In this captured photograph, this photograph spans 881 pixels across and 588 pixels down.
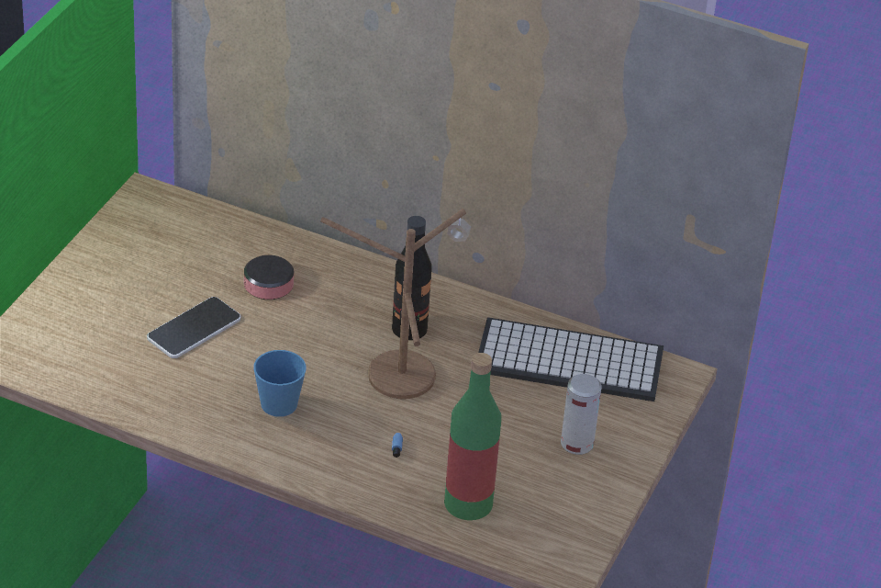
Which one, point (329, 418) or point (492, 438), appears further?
point (329, 418)

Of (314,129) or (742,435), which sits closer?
(314,129)

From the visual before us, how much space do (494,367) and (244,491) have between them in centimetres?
107.2

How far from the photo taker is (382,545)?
4.851m

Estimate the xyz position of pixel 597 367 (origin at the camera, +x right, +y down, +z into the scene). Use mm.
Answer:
(260, 122, 4038)

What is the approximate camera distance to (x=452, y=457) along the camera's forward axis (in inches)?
146.26

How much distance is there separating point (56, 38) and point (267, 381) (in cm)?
65.5

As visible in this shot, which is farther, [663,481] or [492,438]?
[663,481]

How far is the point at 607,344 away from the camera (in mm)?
4085

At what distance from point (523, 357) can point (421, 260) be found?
9.39 inches

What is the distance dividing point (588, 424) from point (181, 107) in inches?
43.42

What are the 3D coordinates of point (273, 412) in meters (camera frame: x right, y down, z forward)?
(-0.269, 0.191, 3.925)

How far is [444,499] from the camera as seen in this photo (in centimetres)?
379.9

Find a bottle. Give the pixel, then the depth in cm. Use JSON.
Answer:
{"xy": [473, 446], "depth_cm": 367.6}

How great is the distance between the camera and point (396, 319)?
4073 mm

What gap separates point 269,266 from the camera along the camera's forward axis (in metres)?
4.158

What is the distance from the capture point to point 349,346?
4.068 m

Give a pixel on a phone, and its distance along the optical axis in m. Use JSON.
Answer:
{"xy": [194, 327], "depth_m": 4.070}

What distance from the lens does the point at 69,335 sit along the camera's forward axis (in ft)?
13.282
